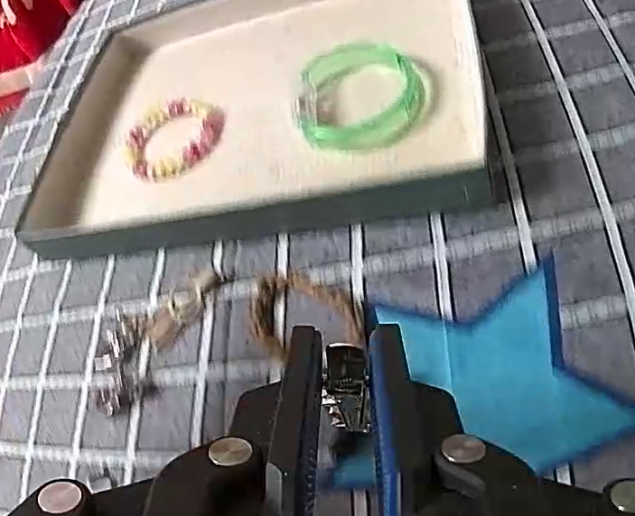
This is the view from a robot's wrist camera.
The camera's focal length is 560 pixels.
In camera coordinates, the small silver clip near (347, 388) has a depth of thirteen centimetres.
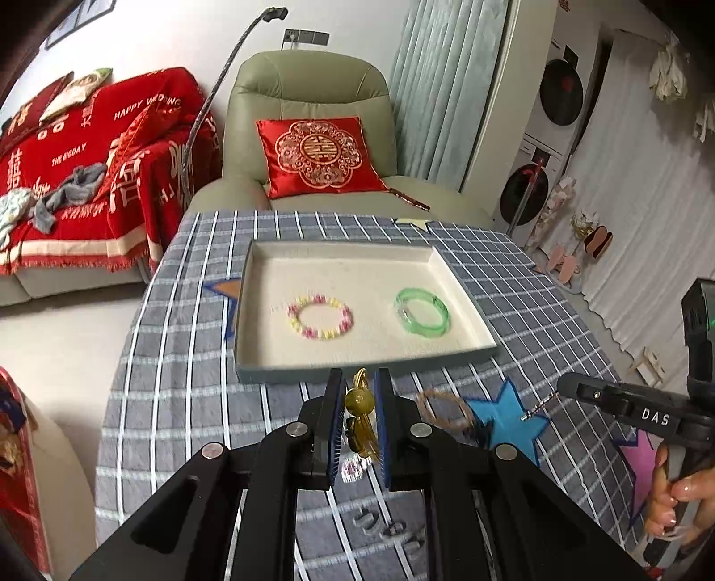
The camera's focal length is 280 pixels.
In camera coordinates, the spot at (475, 464) has a depth of six centimetres.
